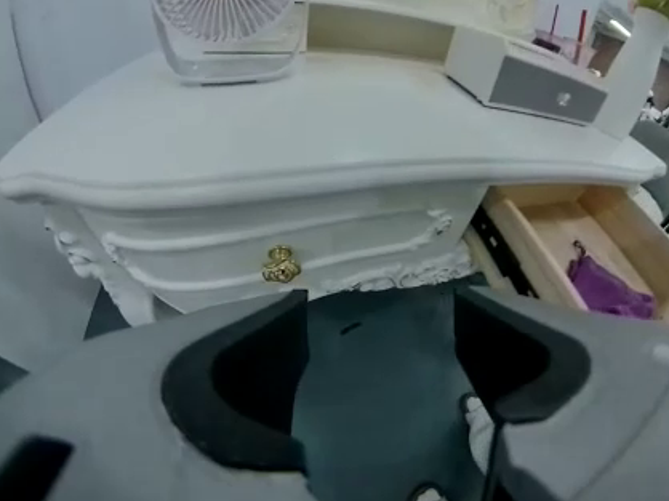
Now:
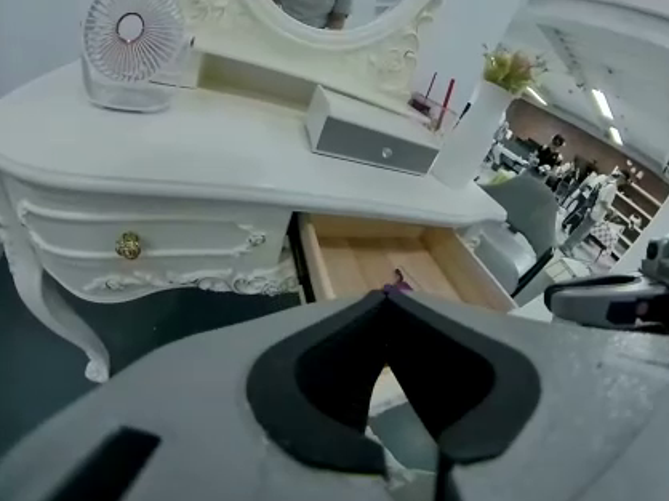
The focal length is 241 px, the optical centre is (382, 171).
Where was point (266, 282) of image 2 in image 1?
[435, 272]
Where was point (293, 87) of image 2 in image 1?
[423, 35]
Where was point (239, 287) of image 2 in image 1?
[404, 282]
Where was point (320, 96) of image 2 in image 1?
[471, 38]
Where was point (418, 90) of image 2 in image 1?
[541, 27]
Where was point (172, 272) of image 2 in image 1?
[329, 281]
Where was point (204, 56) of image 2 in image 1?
[311, 11]
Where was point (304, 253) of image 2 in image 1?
[503, 235]
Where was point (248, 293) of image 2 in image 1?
[411, 286]
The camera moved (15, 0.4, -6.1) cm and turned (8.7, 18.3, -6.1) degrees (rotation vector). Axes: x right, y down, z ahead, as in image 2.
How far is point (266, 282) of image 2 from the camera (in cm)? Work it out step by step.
In image 1: (435, 272)
Lens distortion: too large to triangulate
Estimated depth ~ 35.6 cm
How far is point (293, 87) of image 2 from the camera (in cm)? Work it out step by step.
In image 1: (423, 35)
Lens distortion: too large to triangulate
Estimated depth ~ 49.9 cm
